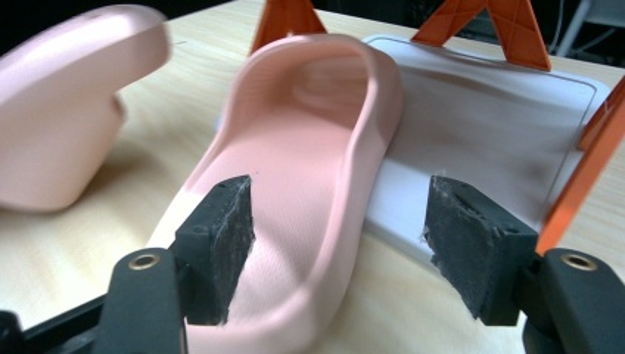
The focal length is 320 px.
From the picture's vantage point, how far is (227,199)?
0.08 metres

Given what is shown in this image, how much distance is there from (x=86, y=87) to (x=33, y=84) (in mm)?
22

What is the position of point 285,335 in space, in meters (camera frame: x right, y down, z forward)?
(-0.011, 0.066, 0.132)

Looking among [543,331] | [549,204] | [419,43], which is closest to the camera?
[543,331]

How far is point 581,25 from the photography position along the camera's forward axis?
1.49 metres

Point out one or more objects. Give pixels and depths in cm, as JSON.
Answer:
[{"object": "sole-up slipper", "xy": [62, 101], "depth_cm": 17.0}]

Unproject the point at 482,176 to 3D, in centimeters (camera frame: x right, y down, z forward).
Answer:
(10.8, 0.0, 20.2)

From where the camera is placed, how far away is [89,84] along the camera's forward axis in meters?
0.17

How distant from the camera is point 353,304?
15.6cm

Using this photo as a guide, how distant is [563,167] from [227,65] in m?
0.34

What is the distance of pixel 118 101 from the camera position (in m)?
0.19

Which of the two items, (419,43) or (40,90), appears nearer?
(40,90)

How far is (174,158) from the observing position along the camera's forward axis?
250mm

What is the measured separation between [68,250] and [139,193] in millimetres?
52

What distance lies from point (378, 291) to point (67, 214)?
0.20 m

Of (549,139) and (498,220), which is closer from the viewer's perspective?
(498,220)

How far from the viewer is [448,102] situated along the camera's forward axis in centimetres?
27.1

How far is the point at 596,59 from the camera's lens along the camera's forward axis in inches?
64.13
